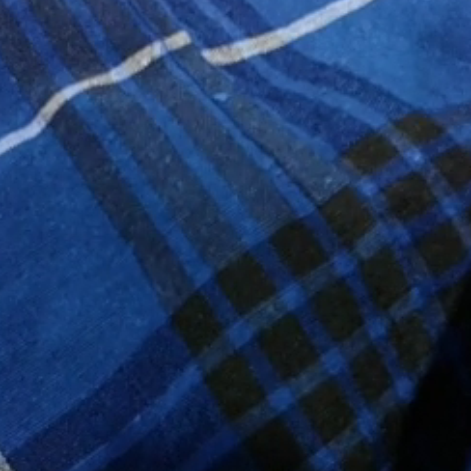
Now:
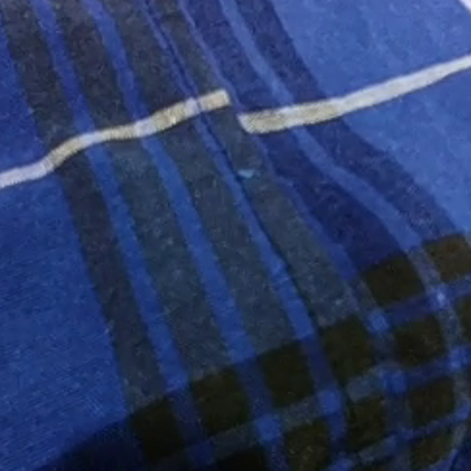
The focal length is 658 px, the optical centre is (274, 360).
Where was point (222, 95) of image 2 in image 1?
[184, 35]
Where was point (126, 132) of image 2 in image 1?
[104, 79]
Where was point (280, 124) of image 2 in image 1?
[238, 56]
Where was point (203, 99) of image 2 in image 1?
[168, 40]
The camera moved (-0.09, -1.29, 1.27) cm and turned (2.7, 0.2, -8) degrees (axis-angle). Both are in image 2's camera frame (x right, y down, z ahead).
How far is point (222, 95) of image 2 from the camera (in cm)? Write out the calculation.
Match in image 1: (184, 35)
Lens distortion: too large to triangulate
Depth: about 10.0 cm
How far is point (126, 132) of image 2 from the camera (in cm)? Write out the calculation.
Match in image 1: (104, 79)
Lens distortion: too large to triangulate
Depth: about 9.4 cm
